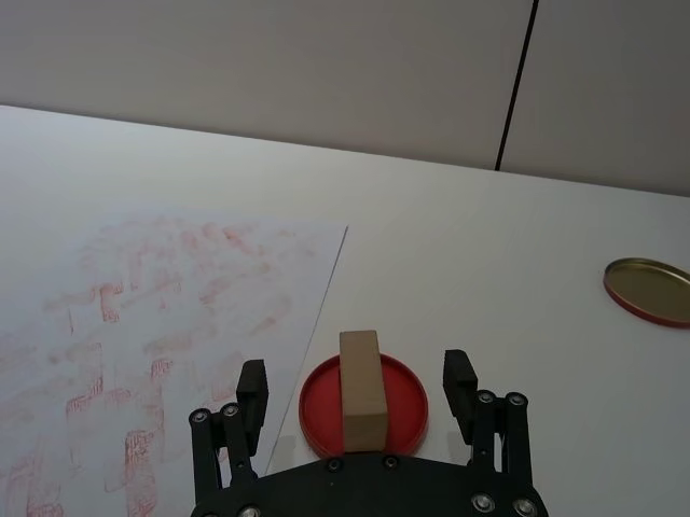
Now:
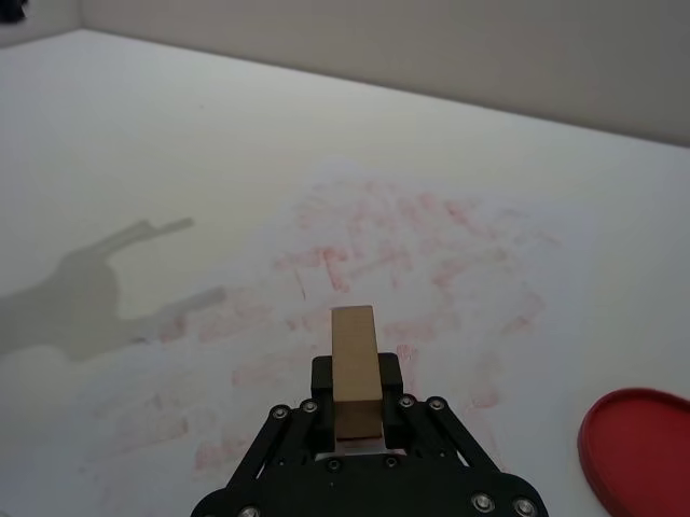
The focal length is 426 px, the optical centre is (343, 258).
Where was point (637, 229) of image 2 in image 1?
[381, 232]
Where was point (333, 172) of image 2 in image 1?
[125, 213]
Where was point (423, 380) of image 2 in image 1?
[174, 388]
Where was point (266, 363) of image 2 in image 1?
[20, 400]
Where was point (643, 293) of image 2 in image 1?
[373, 283]
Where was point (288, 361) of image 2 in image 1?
[43, 393]
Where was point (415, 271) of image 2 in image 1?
[185, 293]
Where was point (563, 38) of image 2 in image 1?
[324, 80]
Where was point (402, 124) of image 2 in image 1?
[201, 162]
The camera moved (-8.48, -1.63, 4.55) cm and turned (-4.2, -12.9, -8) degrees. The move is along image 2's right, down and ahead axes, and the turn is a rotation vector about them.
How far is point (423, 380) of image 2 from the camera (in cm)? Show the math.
Same point in image 1: (174, 388)
Lens distortion: small
With the camera's turn undone = (174, 388) rotated by (4.2, 12.9, 8) degrees = (266, 331)
Shift in x = 266 - 423 = -157 px
Pixels from centre = 266 - 343 = -77 px
Depth = (focal length × move right - pixels from centre × move ahead) / shift = (426 × (-8.48) - (-77) × 4.55) / (-157) = (-3612.48 - (-350.35)) / (-157) = -3262.13 / (-157) = 20.8 cm
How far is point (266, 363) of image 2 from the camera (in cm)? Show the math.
Same point in image 1: (20, 400)
Lens distortion: small
With the camera's turn undone = (20, 400) rotated by (4.2, 12.9, 8) degrees = (143, 317)
Shift in x = 143 - 266 = -123 px
Pixels from centre = 143 - 343 = -200 px
Depth = (focal length × move right - pixels from centre × move ahead) / shift = (426 × (-8.48) - (-200) × 4.55) / (-123) = (-3612.48 - (-910)) / (-123) = -2702.48 / (-123) = 22.0 cm
